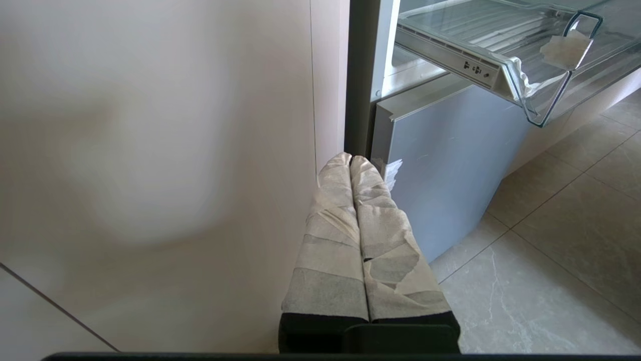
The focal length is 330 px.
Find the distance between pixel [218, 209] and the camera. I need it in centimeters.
55.5
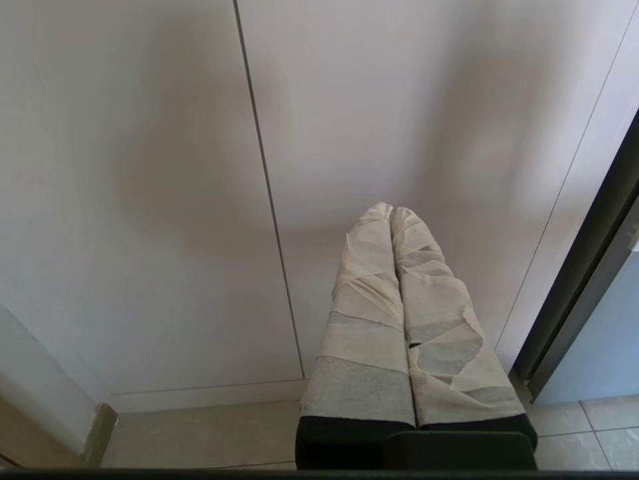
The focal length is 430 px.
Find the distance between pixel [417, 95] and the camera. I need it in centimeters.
55.7
